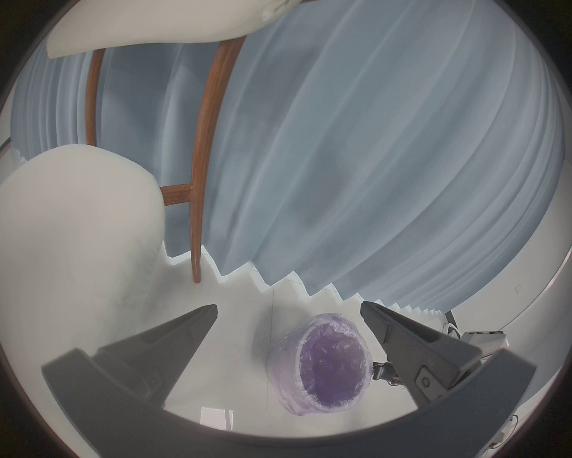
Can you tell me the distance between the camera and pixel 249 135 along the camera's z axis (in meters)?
0.280

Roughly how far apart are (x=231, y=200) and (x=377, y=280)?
0.640m

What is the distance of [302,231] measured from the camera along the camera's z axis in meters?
0.413

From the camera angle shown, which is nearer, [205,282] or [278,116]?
[278,116]

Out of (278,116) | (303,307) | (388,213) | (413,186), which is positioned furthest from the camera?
(303,307)

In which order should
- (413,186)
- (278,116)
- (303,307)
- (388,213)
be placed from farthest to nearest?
(303,307) → (388,213) → (413,186) → (278,116)

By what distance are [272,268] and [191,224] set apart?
324 mm

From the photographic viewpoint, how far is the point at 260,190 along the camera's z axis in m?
0.317

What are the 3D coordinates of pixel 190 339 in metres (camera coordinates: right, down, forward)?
(-0.050, 0.057, 0.061)

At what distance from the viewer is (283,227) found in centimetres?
46.2

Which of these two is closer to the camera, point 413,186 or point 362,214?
point 413,186

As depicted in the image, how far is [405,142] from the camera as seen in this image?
1.029ft

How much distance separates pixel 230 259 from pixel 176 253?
222mm

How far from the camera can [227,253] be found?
0.443 meters

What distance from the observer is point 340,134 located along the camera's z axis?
11.52 inches

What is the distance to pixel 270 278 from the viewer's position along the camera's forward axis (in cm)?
55.8

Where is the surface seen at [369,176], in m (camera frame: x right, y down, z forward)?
(0.173, -0.108, 0.286)

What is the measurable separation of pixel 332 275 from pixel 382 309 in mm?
500

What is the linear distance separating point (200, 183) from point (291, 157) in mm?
187

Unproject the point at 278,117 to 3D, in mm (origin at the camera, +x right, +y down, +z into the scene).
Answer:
(-13, -187, 224)

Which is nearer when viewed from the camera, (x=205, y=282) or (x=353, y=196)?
(x=353, y=196)

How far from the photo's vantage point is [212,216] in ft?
1.499

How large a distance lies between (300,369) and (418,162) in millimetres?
576
